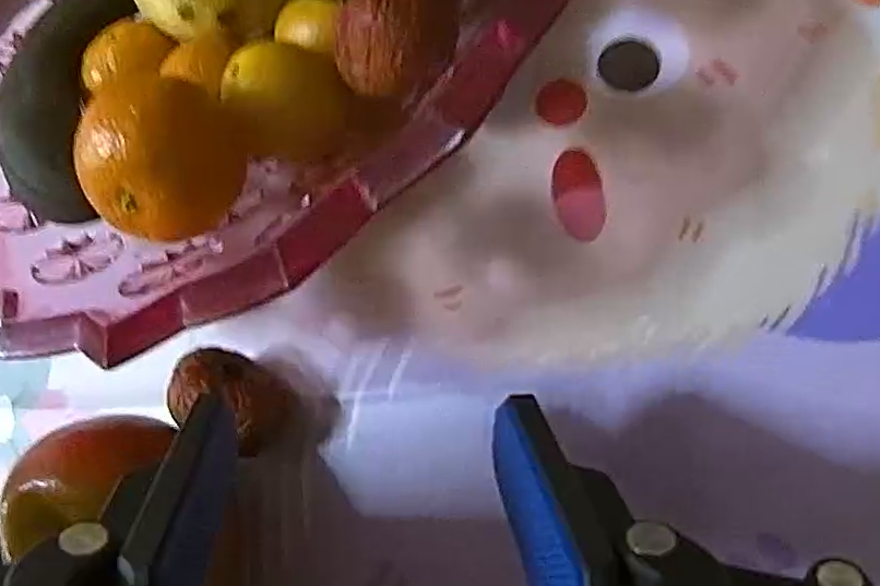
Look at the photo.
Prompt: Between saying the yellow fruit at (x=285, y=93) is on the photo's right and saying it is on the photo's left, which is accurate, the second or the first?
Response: the second

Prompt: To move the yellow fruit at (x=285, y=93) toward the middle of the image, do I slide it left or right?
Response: right

